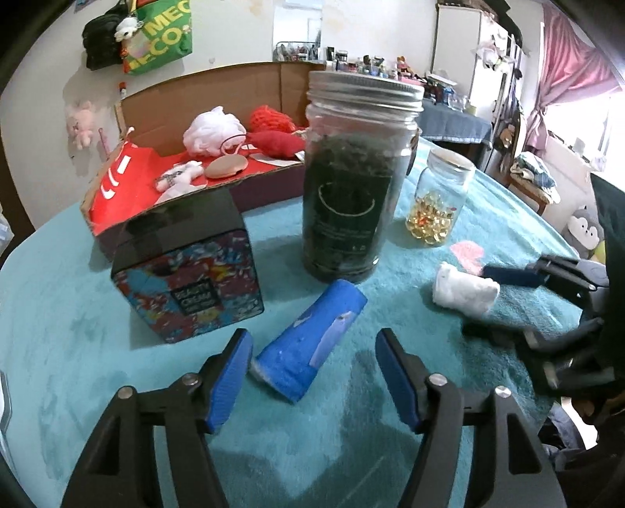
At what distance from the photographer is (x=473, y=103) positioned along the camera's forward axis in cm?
113.4

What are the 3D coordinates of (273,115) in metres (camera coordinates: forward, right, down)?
(0.308, -0.061, -0.239)

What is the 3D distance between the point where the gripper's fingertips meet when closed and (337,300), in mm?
23

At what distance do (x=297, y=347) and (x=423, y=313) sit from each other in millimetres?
88

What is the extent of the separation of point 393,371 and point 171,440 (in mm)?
84

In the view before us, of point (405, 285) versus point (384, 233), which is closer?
point (384, 233)

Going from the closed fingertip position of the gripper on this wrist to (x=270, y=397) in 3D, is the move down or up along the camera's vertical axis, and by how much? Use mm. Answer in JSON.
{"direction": "down", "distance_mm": 30}

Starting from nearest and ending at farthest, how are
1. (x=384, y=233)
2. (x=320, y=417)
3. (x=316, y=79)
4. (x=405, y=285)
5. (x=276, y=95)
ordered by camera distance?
1. (x=316, y=79)
2. (x=320, y=417)
3. (x=384, y=233)
4. (x=405, y=285)
5. (x=276, y=95)

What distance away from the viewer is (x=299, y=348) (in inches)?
4.42

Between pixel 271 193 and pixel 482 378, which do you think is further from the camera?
pixel 271 193

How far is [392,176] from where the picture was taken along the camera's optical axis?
0.348 ft

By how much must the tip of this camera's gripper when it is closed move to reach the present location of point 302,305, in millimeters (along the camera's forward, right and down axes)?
(18, -6, -13)

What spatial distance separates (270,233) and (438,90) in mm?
1626

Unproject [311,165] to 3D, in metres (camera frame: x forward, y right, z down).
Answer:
(0.114, 0.000, -0.054)

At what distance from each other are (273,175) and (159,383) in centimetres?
17.4

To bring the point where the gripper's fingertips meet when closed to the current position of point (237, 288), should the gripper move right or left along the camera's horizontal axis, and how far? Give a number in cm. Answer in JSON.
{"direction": "left", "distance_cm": 3.8}

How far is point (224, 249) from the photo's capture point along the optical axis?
3.89 inches

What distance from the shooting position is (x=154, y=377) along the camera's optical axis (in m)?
0.108

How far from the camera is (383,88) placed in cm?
7.1

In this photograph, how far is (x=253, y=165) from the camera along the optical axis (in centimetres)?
27.4

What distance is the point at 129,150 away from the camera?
0.842 ft

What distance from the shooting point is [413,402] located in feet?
0.217

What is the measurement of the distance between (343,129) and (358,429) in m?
0.140

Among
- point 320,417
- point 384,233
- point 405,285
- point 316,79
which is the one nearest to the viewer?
point 316,79

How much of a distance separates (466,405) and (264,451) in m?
0.091

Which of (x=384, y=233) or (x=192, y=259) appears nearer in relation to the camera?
(x=192, y=259)

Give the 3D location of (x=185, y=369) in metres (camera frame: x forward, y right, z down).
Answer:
(0.115, -0.073, 0.056)
